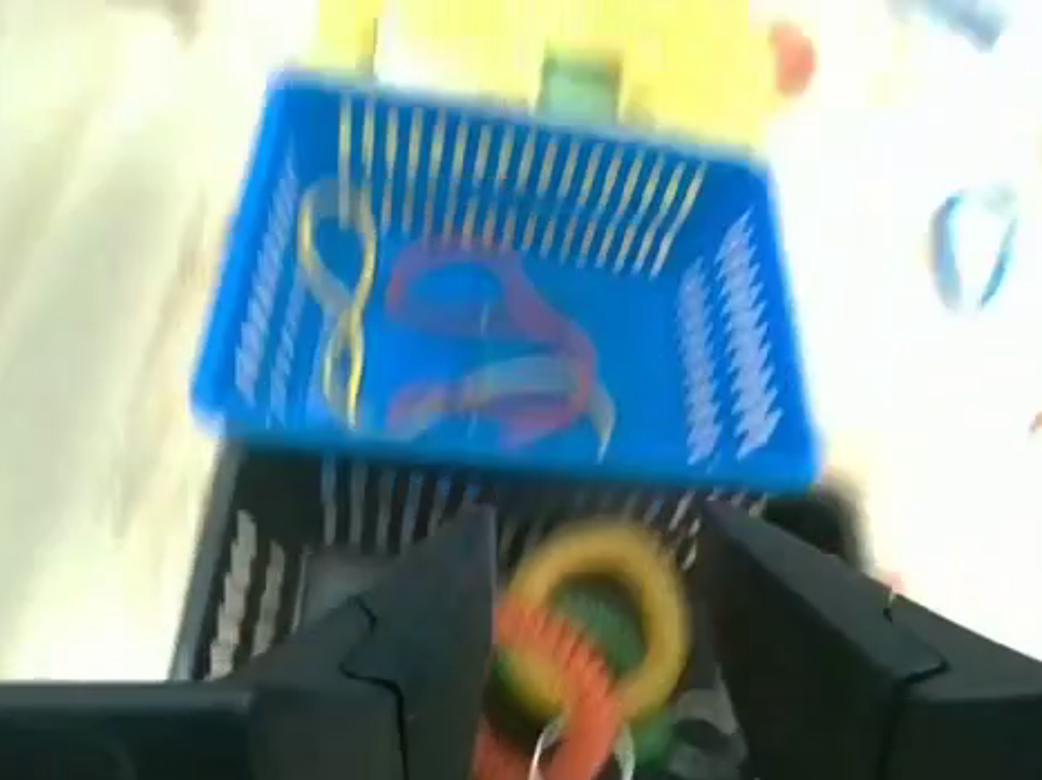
Which is nearer to the camera, would you say: the blue basket or the orange coil? The closer one is the orange coil.
